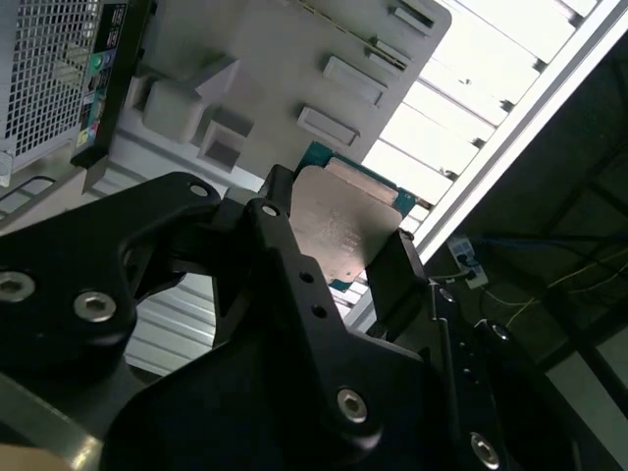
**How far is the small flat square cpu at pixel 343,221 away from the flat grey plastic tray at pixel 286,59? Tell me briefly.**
Roughly 241 mm.

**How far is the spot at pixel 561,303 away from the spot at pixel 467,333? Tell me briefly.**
Roughly 1644 mm.

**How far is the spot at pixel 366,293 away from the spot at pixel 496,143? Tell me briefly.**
Roughly 220 mm.

